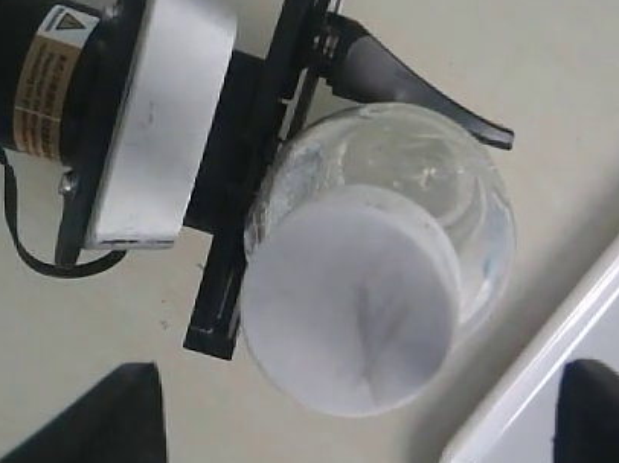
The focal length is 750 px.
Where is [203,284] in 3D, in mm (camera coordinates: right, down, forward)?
(-39, 19, 282)

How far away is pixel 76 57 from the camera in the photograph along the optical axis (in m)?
0.235

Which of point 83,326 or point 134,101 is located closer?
point 134,101

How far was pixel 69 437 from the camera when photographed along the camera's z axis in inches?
3.70

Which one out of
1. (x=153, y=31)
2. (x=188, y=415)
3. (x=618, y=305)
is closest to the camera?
(x=153, y=31)

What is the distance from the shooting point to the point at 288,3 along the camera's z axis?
250mm

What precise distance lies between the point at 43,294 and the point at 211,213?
174 mm

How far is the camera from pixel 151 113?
7.06 inches

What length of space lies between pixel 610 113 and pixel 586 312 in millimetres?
94

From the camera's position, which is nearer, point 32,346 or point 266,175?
point 266,175

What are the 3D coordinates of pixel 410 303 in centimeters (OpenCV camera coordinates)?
(1.7, 1.2, 12.5)

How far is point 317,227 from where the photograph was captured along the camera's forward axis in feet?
0.412

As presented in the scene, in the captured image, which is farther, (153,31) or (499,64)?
(499,64)

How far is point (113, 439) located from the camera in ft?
0.324

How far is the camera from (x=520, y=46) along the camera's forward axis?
0.354 m

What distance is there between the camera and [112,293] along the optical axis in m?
0.389

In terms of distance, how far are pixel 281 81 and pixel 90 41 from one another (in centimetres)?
5.9

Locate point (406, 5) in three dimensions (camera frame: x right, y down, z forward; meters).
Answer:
(0.047, -0.111, 0.364)

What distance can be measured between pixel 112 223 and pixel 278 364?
74 millimetres

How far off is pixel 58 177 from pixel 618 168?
0.910 ft

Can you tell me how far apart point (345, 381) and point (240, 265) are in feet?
0.500

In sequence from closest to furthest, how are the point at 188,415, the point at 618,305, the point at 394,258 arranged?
1. the point at 394,258
2. the point at 618,305
3. the point at 188,415

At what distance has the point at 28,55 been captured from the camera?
0.769 ft
